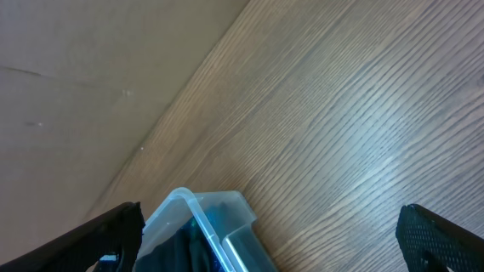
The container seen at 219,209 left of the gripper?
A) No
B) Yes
B) Yes

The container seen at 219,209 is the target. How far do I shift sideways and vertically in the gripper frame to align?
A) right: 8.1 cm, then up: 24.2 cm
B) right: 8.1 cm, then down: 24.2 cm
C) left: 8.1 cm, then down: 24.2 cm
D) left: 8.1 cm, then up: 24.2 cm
C) left: 8.1 cm, then down: 24.2 cm

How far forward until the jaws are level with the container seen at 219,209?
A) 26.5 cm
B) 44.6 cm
A) 26.5 cm

